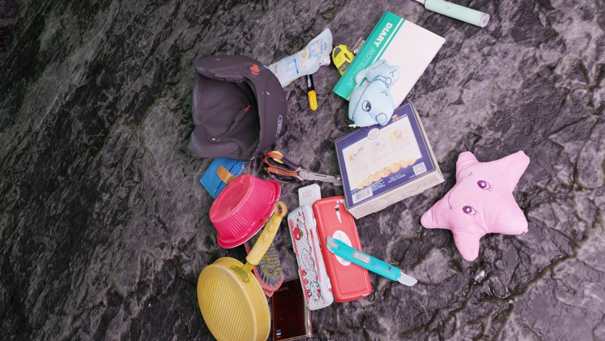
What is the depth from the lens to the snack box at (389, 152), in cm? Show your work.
Opposite edges: (342, 184), (431, 145)
Physical size across the line of sight ~ 18.7 cm
Apparent size = sqrt((431 - 342)**2 + (184 - 145)**2) = 97 px
Focal length ~ 430 px
Distance from the camera = focal length * physical size / apparent size = 430 * 18.7 / 97 = 82.9 cm
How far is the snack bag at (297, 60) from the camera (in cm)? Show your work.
Opposite edges: (273, 73), (332, 34)
Physical size across the line of sight ~ 17.4 cm
Apparent size = sqrt((332 - 273)**2 + (73 - 34)**2) = 71 px
Distance from the camera = focal length * physical size / apparent size = 430 * 17.4 / 71 = 105.4 cm
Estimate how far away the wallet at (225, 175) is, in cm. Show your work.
Opposite edges: (210, 195), (245, 162)
Physical size across the line of sight ~ 12.4 cm
Apparent size = sqrt((245 - 210)**2 + (195 - 162)**2) = 48 px
Distance from the camera = focal length * physical size / apparent size = 430 * 12.4 / 48 = 111.1 cm
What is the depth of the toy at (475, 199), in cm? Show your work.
Opposite edges: (469, 151), (469, 261)
Physical size across the line of sight ~ 17.9 cm
Apparent size = 261 - 151 = 110 px
Distance from the camera = focal length * physical size / apparent size = 430 * 17.9 / 110 = 70.0 cm
